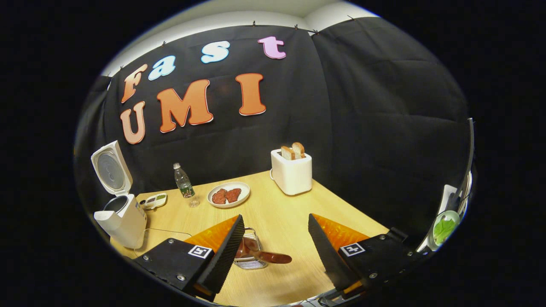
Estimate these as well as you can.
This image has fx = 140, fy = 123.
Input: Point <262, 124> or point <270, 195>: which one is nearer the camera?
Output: point <270, 195>
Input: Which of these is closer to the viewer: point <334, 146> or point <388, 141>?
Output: point <388, 141>
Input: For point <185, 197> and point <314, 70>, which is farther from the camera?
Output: point <314, 70>
